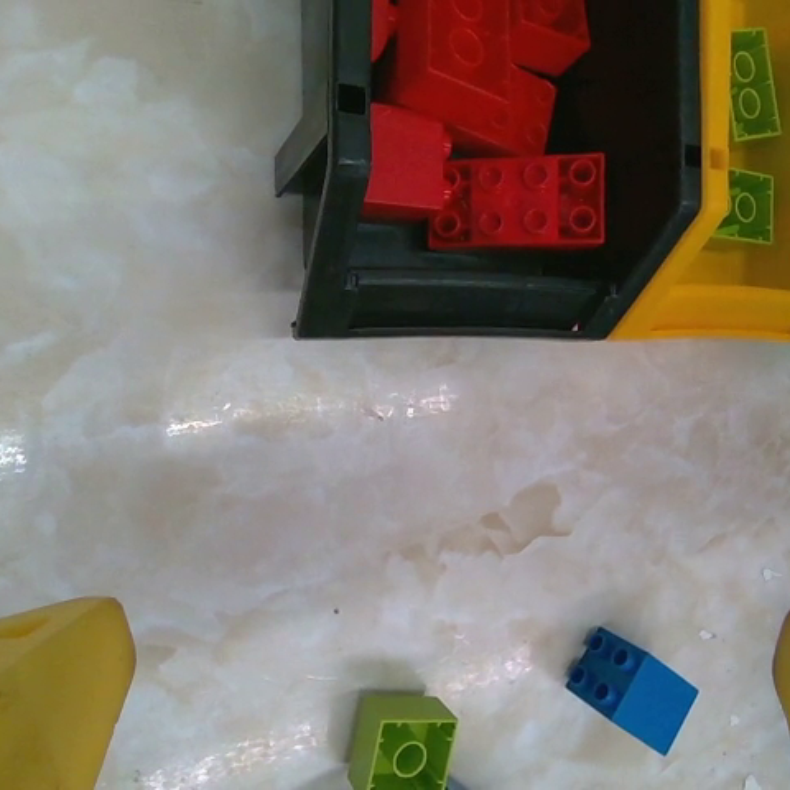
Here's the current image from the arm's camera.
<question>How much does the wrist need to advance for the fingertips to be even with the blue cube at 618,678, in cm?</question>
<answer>12.3 cm</answer>
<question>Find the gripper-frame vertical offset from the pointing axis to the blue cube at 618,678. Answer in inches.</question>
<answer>Down: 6.0 in</answer>
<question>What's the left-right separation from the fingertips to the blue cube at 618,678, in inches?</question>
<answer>Right: 2.7 in</answer>
